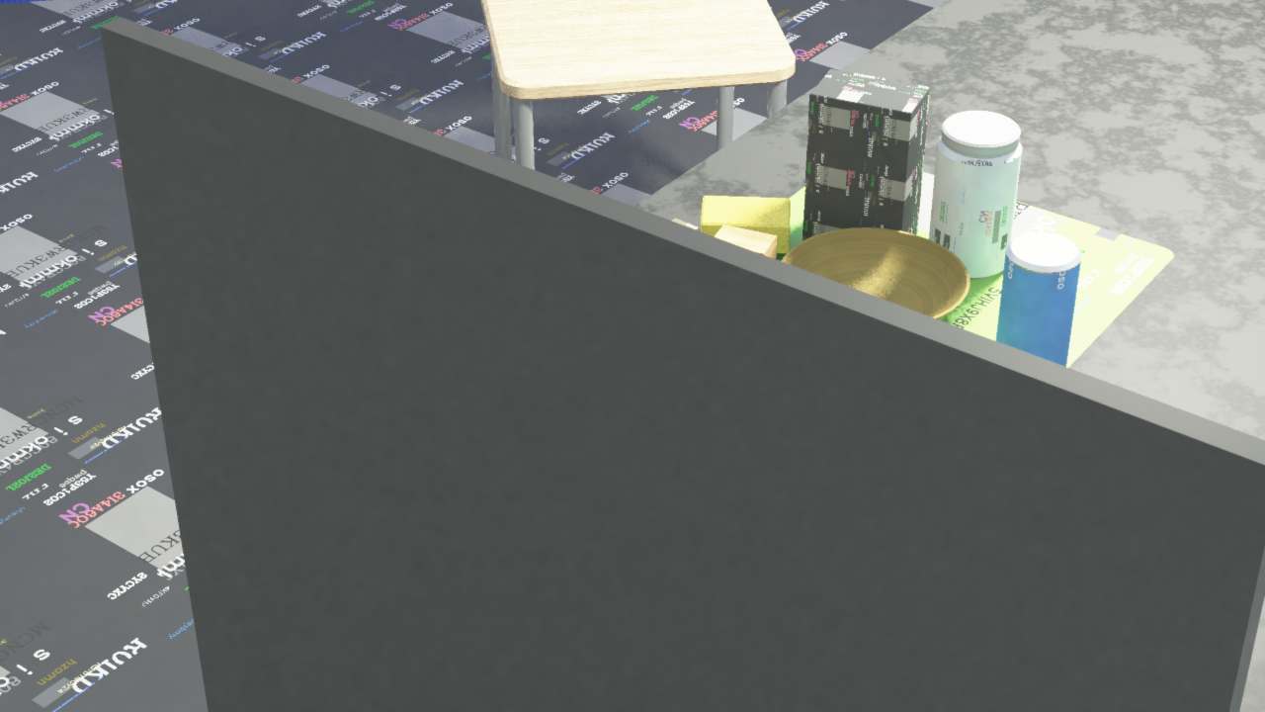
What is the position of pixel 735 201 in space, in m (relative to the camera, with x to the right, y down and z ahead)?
(0.103, -0.154, 2.056)

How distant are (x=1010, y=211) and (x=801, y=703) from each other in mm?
768

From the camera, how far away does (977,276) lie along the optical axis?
1996 millimetres

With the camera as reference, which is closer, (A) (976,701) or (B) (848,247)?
(A) (976,701)

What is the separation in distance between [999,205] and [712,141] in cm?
188.0

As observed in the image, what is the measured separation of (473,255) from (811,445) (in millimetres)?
266

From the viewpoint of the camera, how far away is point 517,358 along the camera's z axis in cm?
136.5

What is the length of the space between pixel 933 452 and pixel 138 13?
342.4cm

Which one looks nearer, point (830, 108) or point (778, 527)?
point (778, 527)

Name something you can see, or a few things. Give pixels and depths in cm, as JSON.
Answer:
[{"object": "box", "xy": [864, 153], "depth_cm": 198.6}, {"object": "can", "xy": [1039, 295], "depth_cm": 180.4}]

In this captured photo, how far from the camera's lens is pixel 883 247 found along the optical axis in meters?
2.012

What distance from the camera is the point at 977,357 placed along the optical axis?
1125mm

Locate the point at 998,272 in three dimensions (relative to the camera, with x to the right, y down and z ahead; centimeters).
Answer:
(35.6, -8.1, 200.4)

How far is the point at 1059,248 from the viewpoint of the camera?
5.957ft

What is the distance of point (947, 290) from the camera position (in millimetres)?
1956

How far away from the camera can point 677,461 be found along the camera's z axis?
1.314m

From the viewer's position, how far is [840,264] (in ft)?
6.577

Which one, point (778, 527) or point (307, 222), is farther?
point (307, 222)
